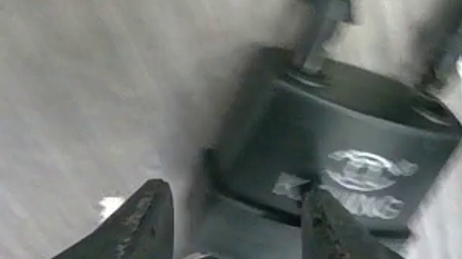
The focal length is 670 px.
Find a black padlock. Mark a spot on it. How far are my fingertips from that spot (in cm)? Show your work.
Where the fingertips would meet: pixel (230, 199), depth ≈ 14.9 cm
Black padlock: pixel (334, 130), depth ≈ 15.1 cm
Ahead = object depth - fingertip depth = 15.1 - 14.9 = 0.2 cm
Right of the fingertips ≈ 2.4 cm
Down from the fingertips ≈ -1.5 cm
Total distance = √(ahead² + right² + down²) = √(0.2² + 2.4² + (-1.5)²) = 2.8 cm
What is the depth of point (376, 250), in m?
0.102
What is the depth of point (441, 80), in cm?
17.0
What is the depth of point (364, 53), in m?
0.162
